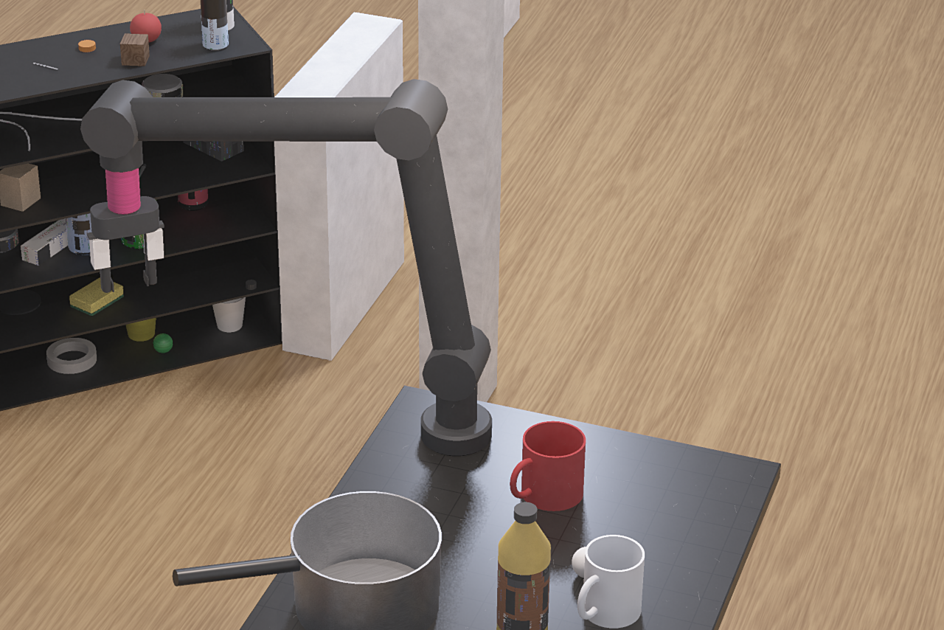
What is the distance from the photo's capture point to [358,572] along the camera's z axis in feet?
10.423

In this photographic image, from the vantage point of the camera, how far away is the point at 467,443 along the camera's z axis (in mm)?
3404

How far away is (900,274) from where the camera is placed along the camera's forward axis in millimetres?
5439

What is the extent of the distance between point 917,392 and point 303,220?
137.7 cm

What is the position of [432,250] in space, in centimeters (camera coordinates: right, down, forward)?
(-5.6, -9.1, 326.0)

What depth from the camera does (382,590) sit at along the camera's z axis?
2.991 meters

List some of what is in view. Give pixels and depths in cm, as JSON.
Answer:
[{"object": "pot", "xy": [353, 554], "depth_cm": 319.7}]

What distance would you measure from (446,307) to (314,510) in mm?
373

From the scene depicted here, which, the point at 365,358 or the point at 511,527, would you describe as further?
the point at 365,358

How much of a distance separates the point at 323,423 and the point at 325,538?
174.6 cm

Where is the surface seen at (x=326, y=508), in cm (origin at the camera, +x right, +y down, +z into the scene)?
(-19.7, 26.2, 313.8)

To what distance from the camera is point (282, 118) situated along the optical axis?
10.538ft

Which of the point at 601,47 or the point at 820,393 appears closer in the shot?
the point at 820,393

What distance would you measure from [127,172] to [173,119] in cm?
13.1

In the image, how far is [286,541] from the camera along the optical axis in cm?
455.7

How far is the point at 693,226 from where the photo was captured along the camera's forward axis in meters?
5.618

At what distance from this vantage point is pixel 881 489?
4.723m

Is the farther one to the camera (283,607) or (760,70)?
(760,70)
